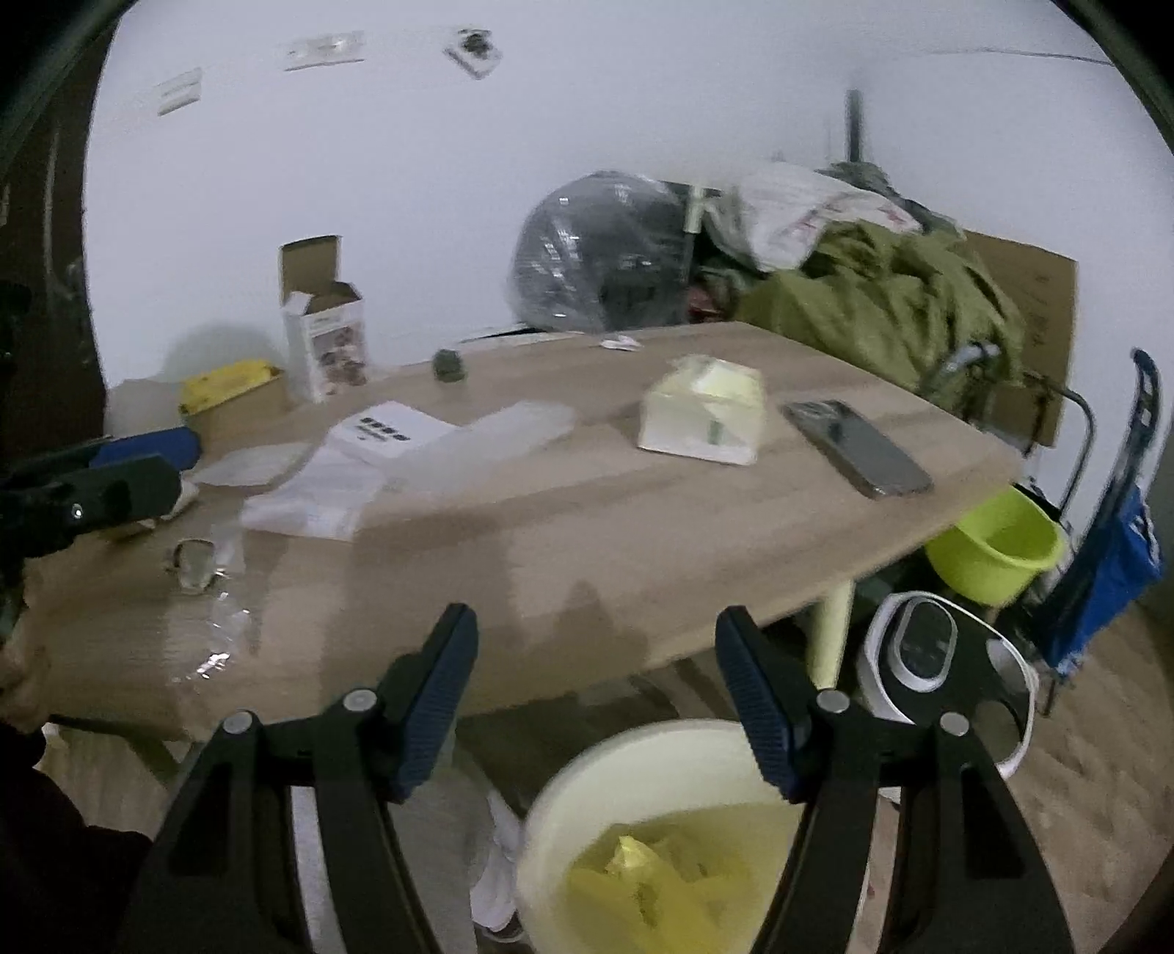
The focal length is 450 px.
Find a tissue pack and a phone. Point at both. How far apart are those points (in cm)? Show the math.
Tissue pack: pixel (702, 418), depth: about 32.6 cm
Phone: pixel (853, 448), depth: about 33.2 cm
Difference in the image plane: about 13.9 cm
Depth difference = 33.2 - 32.6 = 0.6 cm
Distance = sqrt(difference in the image plane^2 + depth difference^2) = sqrt(13.9^2 + 0.6^2) = 13.9 cm
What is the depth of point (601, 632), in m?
0.210
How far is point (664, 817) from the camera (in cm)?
33.7
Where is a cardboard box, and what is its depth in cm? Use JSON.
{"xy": [323, 339], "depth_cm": 47.2}
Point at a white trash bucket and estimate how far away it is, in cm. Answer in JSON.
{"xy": [660, 779], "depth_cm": 30.8}
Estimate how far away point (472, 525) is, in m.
0.286
